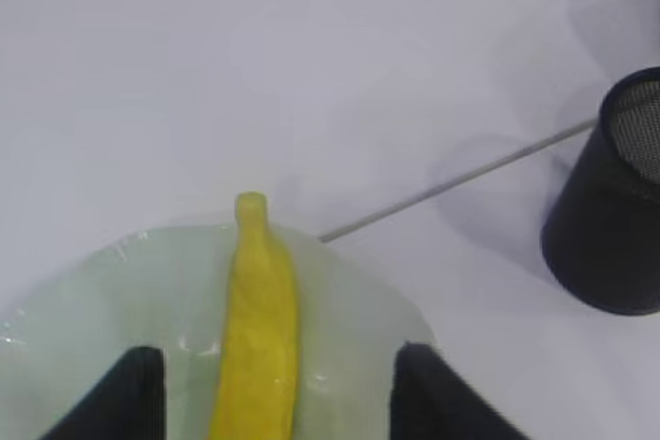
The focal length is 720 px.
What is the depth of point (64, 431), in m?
0.089
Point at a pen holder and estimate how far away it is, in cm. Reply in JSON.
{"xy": [654, 193], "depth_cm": 30.8}
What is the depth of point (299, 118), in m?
0.470
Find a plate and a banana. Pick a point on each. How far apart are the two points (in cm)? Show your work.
Plate: pixel (74, 380), depth: about 35.0 cm
Banana: pixel (257, 393), depth: about 32.0 cm
Offset in the image plane: about 8.8 cm
Depth offset = 35.0 - 32.0 = 3.0 cm
Straight-line distance = sqrt(offset in the image plane^2 + depth offset^2) = sqrt(8.8^2 + 3.0^2) = 9.3 cm
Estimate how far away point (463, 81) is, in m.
0.483
